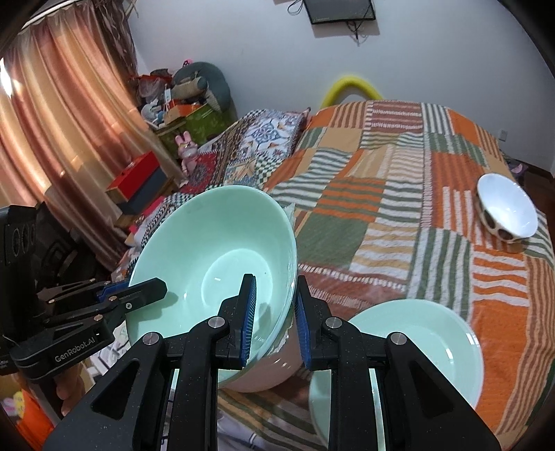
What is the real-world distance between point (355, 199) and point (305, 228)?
4.30 inches

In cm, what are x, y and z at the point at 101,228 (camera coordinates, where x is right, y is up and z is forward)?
(-123.2, 1.4, 119.5)

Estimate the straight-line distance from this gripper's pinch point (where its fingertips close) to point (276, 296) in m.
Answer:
0.015

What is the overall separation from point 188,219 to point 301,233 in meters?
0.228

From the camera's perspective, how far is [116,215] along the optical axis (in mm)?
1256

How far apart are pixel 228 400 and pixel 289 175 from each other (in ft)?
1.775

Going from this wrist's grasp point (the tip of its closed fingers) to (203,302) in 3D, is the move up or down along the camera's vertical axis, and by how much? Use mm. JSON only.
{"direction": "down", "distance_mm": 24}

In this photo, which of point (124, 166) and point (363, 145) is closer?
point (363, 145)

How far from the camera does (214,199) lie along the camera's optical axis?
16.6 centimetres

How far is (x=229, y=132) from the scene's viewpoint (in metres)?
0.856

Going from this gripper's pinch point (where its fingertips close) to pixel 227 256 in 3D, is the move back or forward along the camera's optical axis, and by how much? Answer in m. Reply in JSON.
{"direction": "forward", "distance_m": 0.047}

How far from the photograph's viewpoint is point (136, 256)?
0.622 m

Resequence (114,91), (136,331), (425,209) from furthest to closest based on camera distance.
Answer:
(114,91) > (425,209) > (136,331)

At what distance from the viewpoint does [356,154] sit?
521 millimetres

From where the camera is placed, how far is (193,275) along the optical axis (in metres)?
0.178

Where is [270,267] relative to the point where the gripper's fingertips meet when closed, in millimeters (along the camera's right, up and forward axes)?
(-2, 10, 26)

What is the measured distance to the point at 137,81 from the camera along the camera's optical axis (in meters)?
1.243

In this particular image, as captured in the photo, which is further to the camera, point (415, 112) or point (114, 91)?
point (114, 91)

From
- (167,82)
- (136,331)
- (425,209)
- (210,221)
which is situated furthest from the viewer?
(167,82)

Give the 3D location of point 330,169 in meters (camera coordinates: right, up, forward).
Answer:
(0.142, 0.149, 0.490)

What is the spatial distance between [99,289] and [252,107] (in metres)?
1.707

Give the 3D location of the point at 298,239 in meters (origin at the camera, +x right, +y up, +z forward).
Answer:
(0.045, -0.015, 0.359)

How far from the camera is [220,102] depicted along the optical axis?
1.343 m

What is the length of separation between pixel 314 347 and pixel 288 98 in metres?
1.635

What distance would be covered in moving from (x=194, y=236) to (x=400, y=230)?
28.4cm

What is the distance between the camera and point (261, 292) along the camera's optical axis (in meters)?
0.152

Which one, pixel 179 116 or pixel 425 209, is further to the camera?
pixel 179 116
